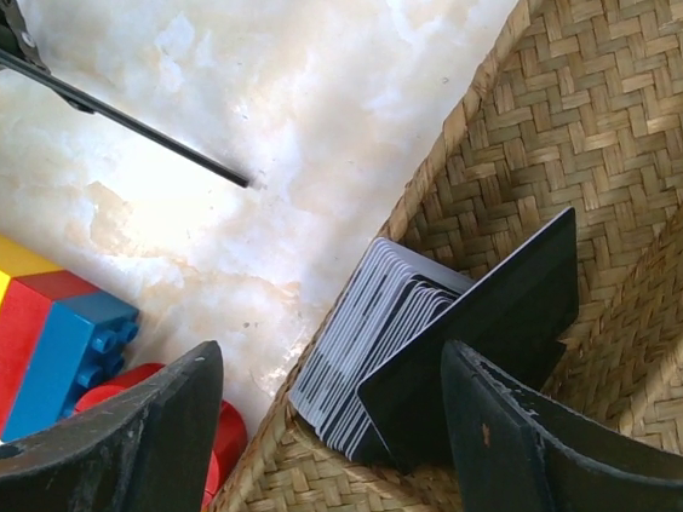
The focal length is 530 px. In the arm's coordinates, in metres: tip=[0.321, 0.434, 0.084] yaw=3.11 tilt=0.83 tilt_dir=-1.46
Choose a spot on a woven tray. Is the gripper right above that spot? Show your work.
Woven tray: at (656, 111)
Going straight down, the gripper lands at: (331, 351)
Gap right in the image ~ 0.108 m
Gap up in the image ~ 0.079 m
Image right, in the arm's axes = (cos(yaw), sin(yaw)) = (cos(3.11), sin(3.11)) = (-1.000, 0.032)
Image up, in the arm's axes = (-sin(yaw), cos(yaw)) = (-0.032, -1.000)
Move = gap right * image right + gap up * image up = 0.108 * (-1.000, 0.032) + 0.079 * (-0.032, -1.000) = (-0.111, -0.076) m
New position = tip + move = (0.321, 0.434) + (-0.111, -0.076) = (0.210, 0.358) m
Distance to move = sqrt((-0.111)**2 + (-0.076)**2) = 0.135 m
Lined up (within 0.02 m)? 0.135 >= 0.02, so no
